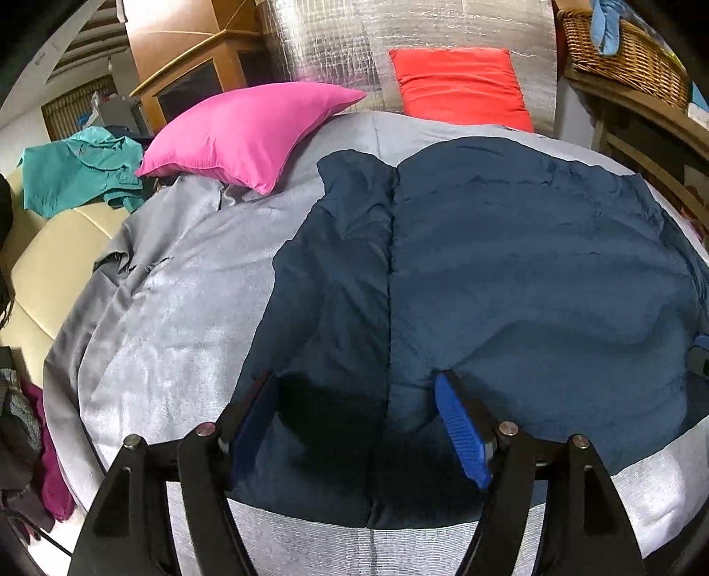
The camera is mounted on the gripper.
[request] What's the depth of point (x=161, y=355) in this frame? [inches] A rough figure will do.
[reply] 9in.
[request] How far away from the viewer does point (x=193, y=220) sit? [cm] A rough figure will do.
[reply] 44cm.
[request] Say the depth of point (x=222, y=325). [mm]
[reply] 242mm.
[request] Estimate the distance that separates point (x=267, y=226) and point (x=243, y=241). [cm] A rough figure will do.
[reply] 4cm.
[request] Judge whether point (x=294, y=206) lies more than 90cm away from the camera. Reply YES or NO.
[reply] NO.
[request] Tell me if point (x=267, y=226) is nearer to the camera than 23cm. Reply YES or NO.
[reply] NO.
